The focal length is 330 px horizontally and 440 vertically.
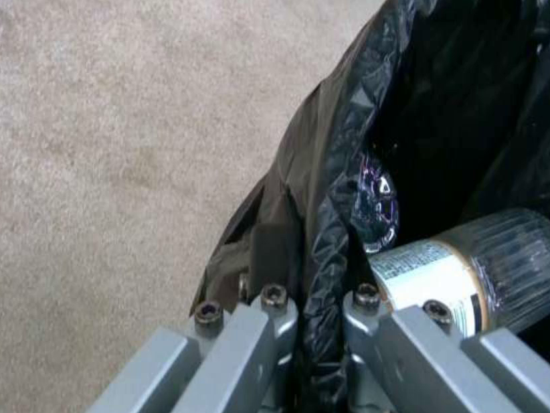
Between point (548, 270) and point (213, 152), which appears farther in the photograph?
point (213, 152)

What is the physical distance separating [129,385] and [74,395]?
375mm

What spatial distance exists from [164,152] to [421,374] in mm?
503

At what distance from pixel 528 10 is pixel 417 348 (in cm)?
12.1

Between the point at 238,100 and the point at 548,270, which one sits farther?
the point at 238,100

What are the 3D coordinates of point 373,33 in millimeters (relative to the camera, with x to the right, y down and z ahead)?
(30, -40, 102)

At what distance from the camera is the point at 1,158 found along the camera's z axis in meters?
0.410

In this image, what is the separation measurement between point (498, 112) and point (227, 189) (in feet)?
1.401

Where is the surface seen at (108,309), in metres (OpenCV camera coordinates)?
(-0.210, 0.097, 0.404)

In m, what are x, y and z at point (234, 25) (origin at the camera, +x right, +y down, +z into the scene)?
(-0.088, -0.295, 0.716)

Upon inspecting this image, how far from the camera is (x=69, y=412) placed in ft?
1.152

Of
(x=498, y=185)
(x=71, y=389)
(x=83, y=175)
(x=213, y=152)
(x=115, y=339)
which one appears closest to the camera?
(x=498, y=185)

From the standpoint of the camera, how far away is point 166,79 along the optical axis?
0.577m

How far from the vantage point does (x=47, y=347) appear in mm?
362

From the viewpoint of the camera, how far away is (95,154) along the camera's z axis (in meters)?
0.468

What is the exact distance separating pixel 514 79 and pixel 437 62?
0.143 feet

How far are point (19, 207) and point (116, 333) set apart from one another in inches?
6.67

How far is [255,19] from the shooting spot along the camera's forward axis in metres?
0.758

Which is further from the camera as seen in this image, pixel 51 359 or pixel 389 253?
pixel 51 359

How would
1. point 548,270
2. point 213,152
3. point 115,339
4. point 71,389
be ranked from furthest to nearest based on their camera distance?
point 213,152 → point 115,339 → point 71,389 → point 548,270

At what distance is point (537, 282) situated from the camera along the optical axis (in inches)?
6.45

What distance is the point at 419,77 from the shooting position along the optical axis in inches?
5.92

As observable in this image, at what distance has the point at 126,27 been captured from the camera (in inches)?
22.82
